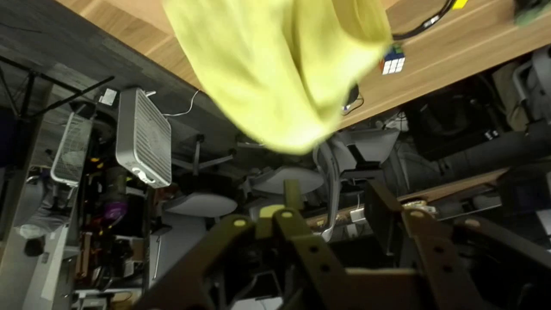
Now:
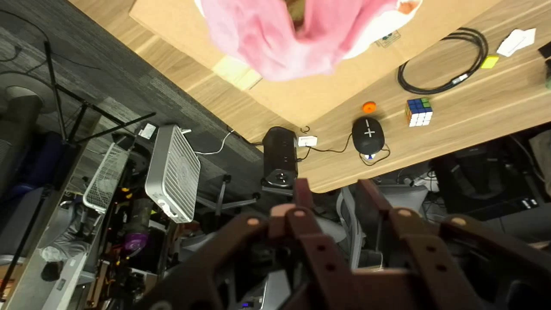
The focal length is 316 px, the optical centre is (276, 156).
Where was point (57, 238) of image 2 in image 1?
[32, 214]
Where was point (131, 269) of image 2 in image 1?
[116, 237]
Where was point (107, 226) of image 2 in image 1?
[83, 199]
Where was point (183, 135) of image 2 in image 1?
[148, 98]
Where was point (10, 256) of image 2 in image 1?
out of view
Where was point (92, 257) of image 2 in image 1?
[73, 230]
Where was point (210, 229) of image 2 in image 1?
[190, 189]
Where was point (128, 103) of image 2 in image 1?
[81, 68]
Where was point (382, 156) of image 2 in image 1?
[356, 105]
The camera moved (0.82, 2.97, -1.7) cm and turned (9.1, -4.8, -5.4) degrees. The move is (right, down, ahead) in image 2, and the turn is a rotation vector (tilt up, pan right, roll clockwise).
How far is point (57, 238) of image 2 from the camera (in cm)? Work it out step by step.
Match in image 1: (32, 214)
Lens distortion: small
Without the rotation = (32, 214) rotated by (-9.1, 4.8, 5.4) degrees = (58, 241)
Shift in y = 241 - 238 = 3 px, too small to triangulate
Depth ≈ 369.4 cm
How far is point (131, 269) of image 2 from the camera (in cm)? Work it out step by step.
Match in image 1: (116, 237)
Lens distortion: small
Without the rotation = (116, 237) rotated by (-9.1, 4.8, 5.4) degrees = (132, 274)
Shift in y = 274 - 269 = 5 px, too small to triangulate
Depth ≈ 264.8 cm
